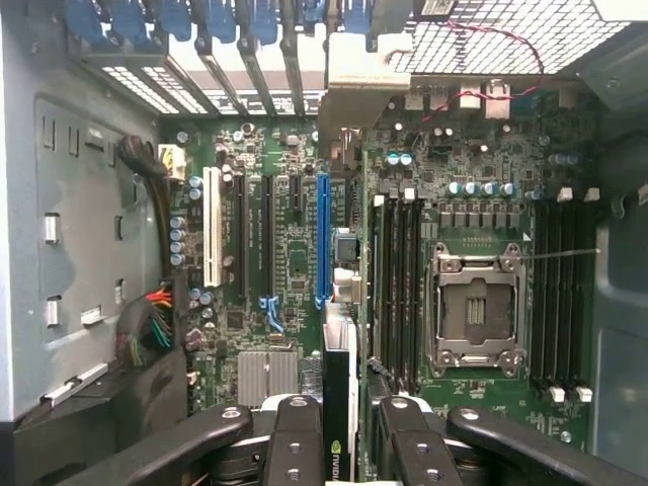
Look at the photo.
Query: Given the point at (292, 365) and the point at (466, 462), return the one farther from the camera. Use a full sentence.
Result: Between the point at (292, 365) and the point at (466, 462), the one lying at greater depth is the point at (292, 365).
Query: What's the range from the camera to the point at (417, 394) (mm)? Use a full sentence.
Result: The point at (417, 394) has a depth from the camera of 291 mm.
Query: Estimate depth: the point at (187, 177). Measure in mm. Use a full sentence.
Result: Seen from the camera, the point at (187, 177) lies at a depth of 296 mm.
